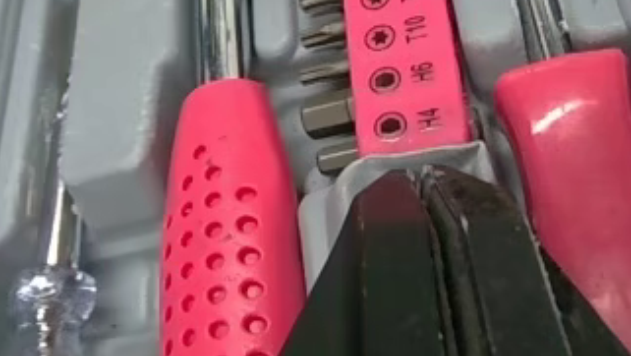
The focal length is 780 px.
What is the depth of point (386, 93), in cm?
11.2
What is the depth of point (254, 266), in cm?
10.3
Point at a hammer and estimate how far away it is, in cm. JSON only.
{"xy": [215, 238], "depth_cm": 10.5}
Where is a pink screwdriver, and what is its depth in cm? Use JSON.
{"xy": [628, 238], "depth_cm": 9.4}
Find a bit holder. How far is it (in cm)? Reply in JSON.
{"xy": [392, 22], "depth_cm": 11.7}
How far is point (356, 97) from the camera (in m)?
0.113
